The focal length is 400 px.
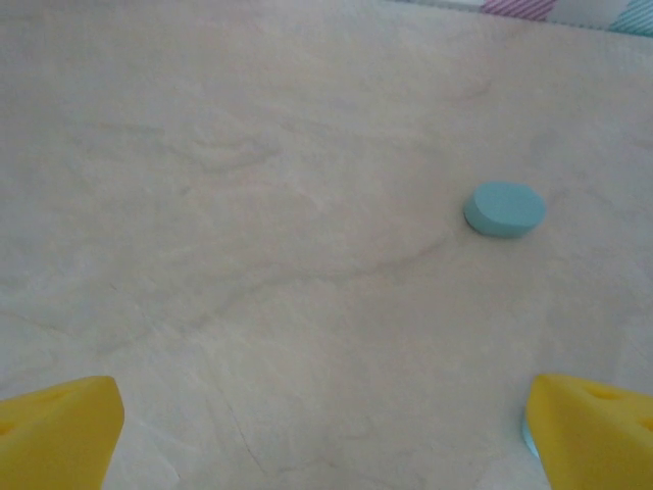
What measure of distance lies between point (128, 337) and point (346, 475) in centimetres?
16.0

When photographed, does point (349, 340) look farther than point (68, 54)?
No

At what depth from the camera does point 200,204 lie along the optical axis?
0.305 m

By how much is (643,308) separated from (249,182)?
327mm

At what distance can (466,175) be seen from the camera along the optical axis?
352 millimetres

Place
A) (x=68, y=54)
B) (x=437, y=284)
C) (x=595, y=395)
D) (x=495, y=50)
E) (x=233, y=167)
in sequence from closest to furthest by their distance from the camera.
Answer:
(x=595, y=395), (x=437, y=284), (x=233, y=167), (x=68, y=54), (x=495, y=50)

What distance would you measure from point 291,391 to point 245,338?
4.5cm

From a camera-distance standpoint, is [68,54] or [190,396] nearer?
[190,396]

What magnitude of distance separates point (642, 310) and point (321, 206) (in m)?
0.265

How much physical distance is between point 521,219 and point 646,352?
133 mm

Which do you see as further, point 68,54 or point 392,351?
point 68,54

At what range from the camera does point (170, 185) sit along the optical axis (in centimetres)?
31.0

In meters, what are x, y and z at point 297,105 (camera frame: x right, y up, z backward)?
(-0.021, 0.128, -0.364)

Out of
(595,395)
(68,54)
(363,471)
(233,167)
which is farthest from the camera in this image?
(68,54)

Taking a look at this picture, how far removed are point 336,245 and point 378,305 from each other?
0.055m

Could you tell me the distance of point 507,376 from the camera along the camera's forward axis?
0.274 meters

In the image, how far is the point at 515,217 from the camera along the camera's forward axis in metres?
0.308

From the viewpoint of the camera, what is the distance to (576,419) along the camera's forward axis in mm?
81

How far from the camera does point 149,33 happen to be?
15.11 inches

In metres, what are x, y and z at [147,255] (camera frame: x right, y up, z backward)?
(-0.122, -0.007, -0.281)

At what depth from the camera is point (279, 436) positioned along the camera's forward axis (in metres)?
0.240

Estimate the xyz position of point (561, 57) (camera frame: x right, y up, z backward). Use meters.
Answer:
(0.274, 0.214, -0.450)

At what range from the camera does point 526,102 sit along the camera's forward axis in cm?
40.7
